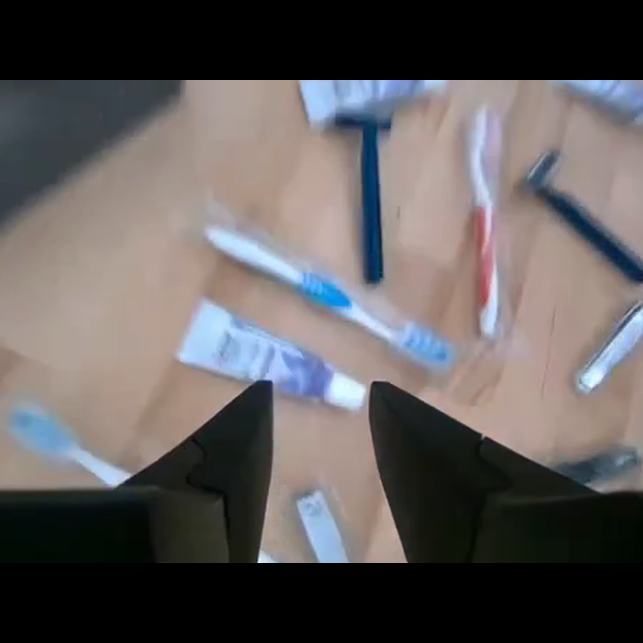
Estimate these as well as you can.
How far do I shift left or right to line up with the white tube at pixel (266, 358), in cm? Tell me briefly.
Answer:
Probably 2 cm left.
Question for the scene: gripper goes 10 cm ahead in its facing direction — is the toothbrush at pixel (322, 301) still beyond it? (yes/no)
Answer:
Yes.
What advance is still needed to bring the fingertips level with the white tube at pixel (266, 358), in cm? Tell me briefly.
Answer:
Around 13 cm forward.
